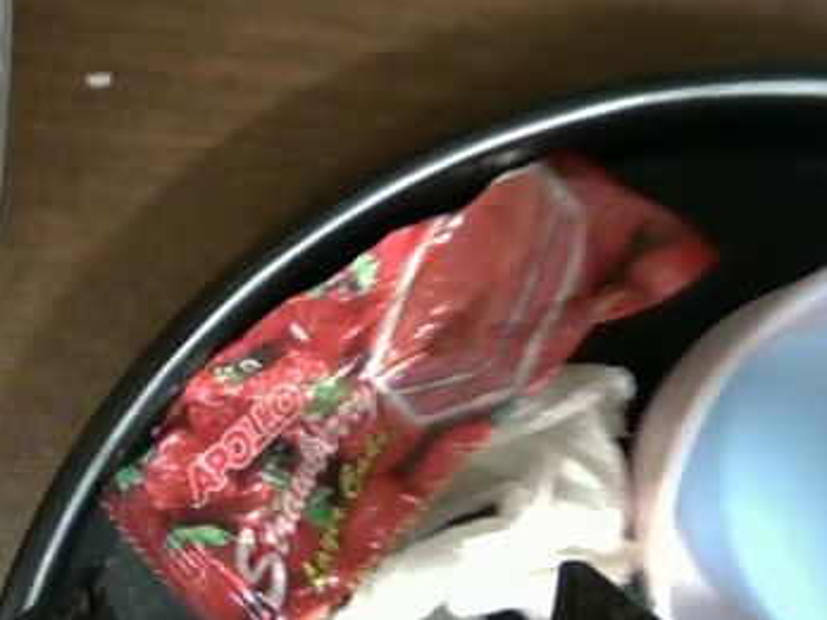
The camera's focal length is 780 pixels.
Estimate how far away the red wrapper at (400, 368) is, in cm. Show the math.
Physical size ≈ 13.1 cm
Edge pixels: (168, 583), (607, 177)
Size in pixels = √((607 − 168)² + (583 − 177)²) = 598 px
Distance = focal length × physical size / size in pixels = 780 × 13.1 / 598 = 17.1 cm
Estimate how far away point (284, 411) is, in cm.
17.6
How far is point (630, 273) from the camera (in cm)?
15.9
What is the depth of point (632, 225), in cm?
16.0
